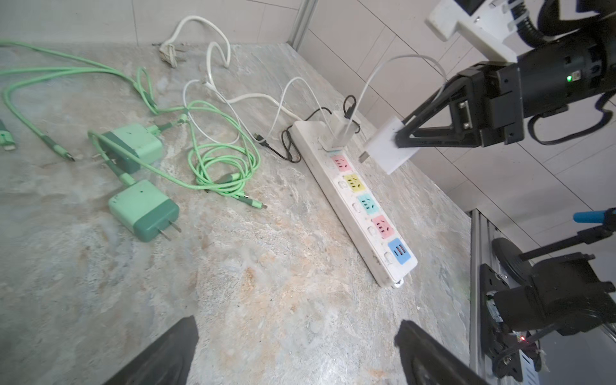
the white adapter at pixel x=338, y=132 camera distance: 36.2 cm
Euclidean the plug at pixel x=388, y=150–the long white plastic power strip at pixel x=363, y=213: 10.7 cm
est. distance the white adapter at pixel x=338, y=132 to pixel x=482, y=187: 51.0 cm
